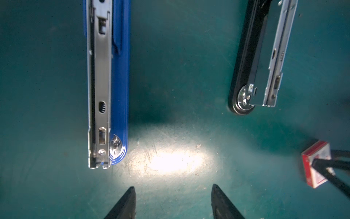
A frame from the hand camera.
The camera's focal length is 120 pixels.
Prompt: The blue stapler @ <116, 76> — left of the gripper or not?
Response: yes

Prompt: to point at the black stapler @ <246, 62> how must the gripper move in left right and up down
Report lengths in mm. Say it as you would aloud.
Response: eighty-four millimetres to the right, seventy-six millimetres up

Prompt: Tell me the along-axis distance from the gripper's tips to the blue stapler @ <116, 76>. Report lengths in mm. Say it as you would aloud.
Response: fifty-seven millimetres

